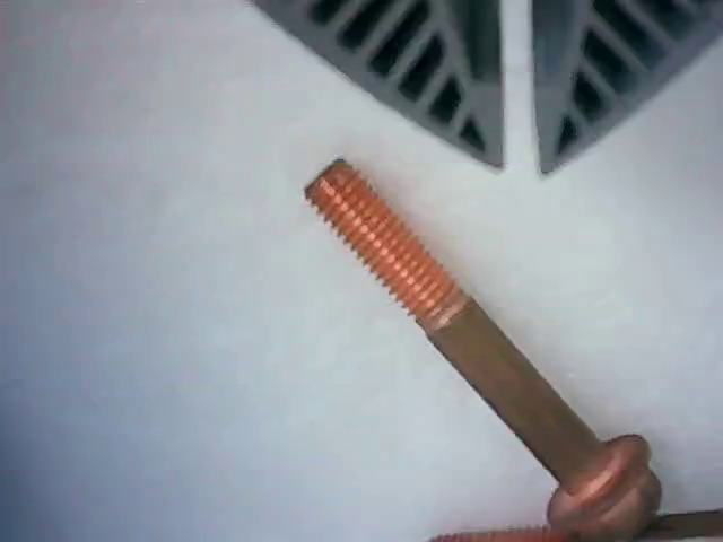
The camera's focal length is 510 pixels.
<question>How far is point 588,328 from where the picture was taken? Don't use digits.</question>
<answer>nineteen centimetres</answer>
<question>Compute the depth of point 180,473 in camera coordinates. Don't use digits.</question>
<answer>fifteen centimetres</answer>
<question>How far apart are point 180,473 and point 369,394 in real space, point to point? Don't use digits.</question>
<answer>six centimetres</answer>
<question>Estimate the distance from the camera to point 373,499. Don't use digits.</question>
<answer>sixteen centimetres</answer>
<question>How far does the camera sit from point 369,394? Don't use digits.</question>
<answer>seventeen centimetres</answer>
<question>What's the camera's distance to point 242,343? Don't use digits.</question>
<answer>seventeen centimetres</answer>
<question>What's the z-distance of point 673,427 from the camera? Don't use digits.</question>
<answer>eighteen centimetres</answer>
